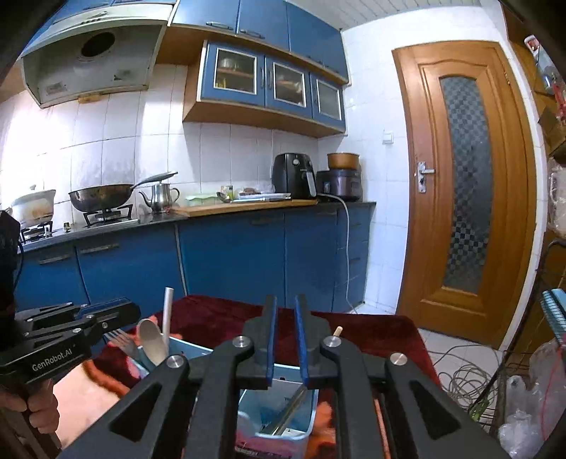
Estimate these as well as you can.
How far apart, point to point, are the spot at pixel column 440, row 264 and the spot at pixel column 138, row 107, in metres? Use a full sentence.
The distance separating the spot at pixel column 440, row 264 and the spot at pixel column 138, row 107 is roughly 1.952 m.

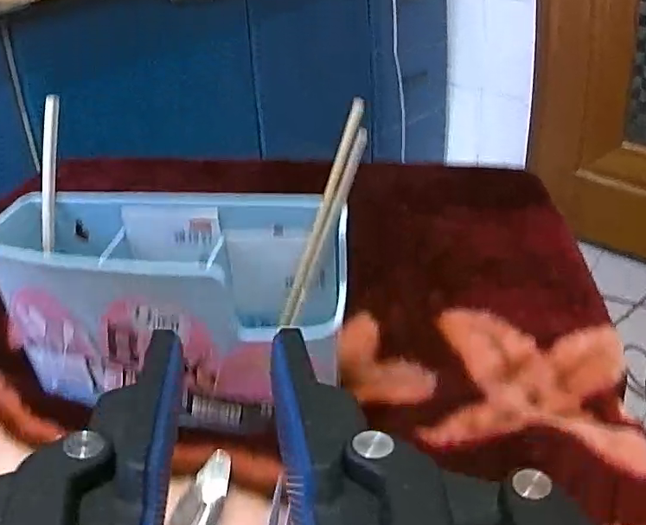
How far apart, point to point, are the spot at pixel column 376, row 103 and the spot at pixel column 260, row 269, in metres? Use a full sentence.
The distance separating the spot at pixel column 376, row 103 and the spot at pixel column 260, row 269 is roughly 1.142 m.

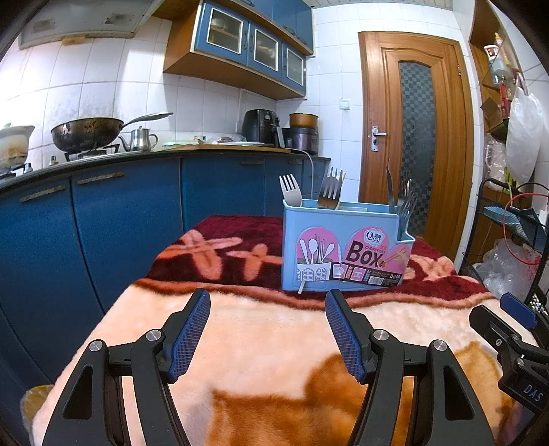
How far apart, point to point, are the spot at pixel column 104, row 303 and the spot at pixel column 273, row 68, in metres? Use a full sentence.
The distance separating the spot at pixel column 104, row 303 and the spot at pixel column 273, row 68 is roughly 1.560 m.

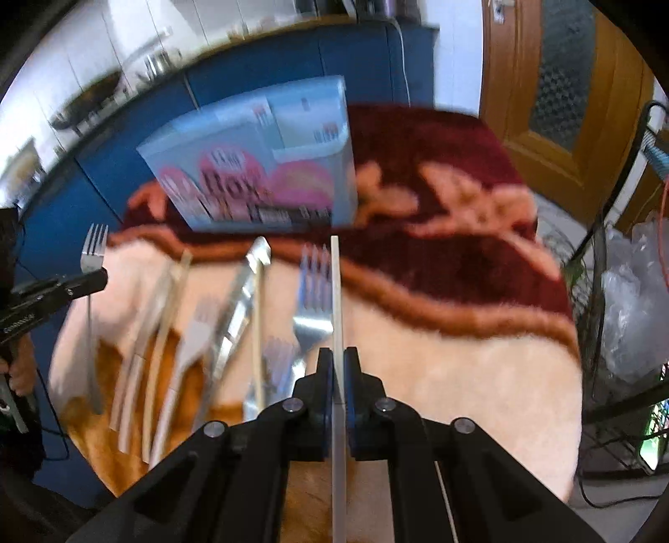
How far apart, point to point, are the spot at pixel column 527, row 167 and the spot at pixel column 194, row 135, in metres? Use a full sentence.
The distance separating the spot at pixel column 527, row 167 and the spot at pixel column 194, row 135 is roughly 1.420 m.

